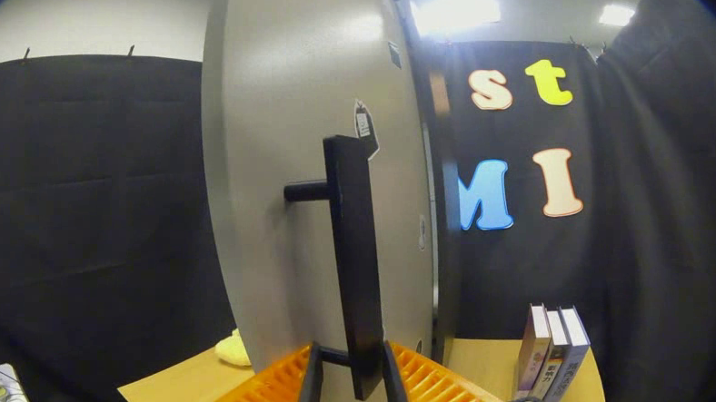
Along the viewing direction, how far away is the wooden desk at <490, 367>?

583 mm

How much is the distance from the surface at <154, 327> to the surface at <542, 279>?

1581 mm

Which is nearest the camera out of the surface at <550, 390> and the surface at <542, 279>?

the surface at <550, 390>

